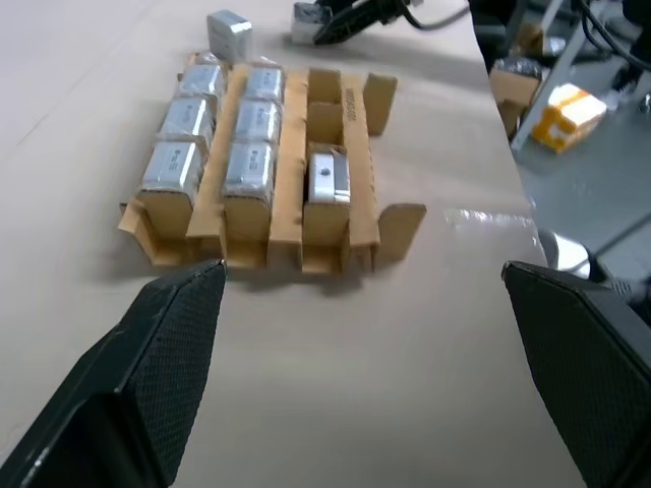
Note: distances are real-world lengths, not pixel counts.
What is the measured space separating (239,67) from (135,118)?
0.293 feet

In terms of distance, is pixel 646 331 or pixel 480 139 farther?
pixel 480 139

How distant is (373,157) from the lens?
312mm

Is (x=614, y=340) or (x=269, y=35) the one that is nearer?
(x=614, y=340)

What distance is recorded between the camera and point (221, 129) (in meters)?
0.26

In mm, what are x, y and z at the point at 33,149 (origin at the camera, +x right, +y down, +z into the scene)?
(-200, -67, 268)

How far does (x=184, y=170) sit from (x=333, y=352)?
0.13 m

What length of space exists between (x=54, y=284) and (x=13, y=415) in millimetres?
66

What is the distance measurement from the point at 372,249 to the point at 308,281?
4.1cm

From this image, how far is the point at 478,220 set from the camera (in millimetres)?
280

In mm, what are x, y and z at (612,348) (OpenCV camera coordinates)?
(45, 16, 63)

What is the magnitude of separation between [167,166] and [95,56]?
0.705ft

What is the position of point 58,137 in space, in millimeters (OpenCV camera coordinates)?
(-190, -78, 279)

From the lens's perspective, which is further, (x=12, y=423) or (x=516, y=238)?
(x=516, y=238)

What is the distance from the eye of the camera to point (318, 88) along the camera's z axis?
316mm

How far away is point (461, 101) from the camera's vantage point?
1.263ft

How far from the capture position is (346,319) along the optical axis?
0.22 metres

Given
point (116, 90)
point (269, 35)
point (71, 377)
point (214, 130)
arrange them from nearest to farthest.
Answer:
1. point (71, 377)
2. point (214, 130)
3. point (116, 90)
4. point (269, 35)

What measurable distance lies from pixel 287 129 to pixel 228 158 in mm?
54

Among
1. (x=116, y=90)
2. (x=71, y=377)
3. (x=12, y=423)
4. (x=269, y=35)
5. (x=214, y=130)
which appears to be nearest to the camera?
(x=71, y=377)

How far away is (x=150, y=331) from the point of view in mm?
65

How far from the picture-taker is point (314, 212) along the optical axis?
22.3 centimetres

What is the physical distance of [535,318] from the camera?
86mm
